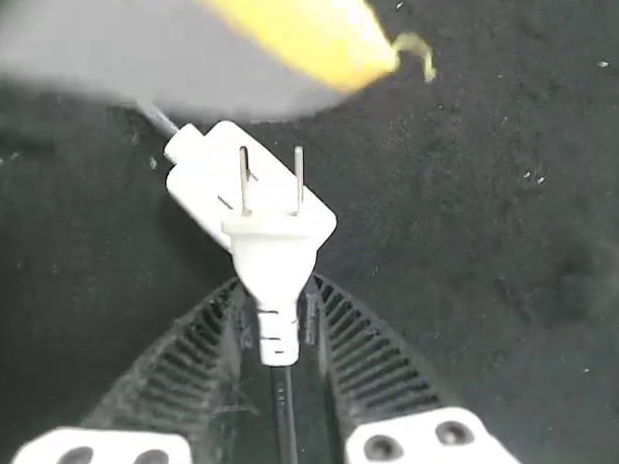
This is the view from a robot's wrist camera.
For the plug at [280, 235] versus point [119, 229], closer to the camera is the plug at [280, 235].
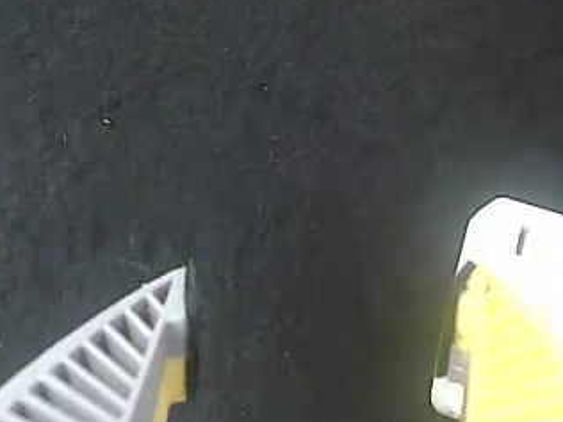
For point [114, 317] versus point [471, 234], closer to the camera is point [114, 317].
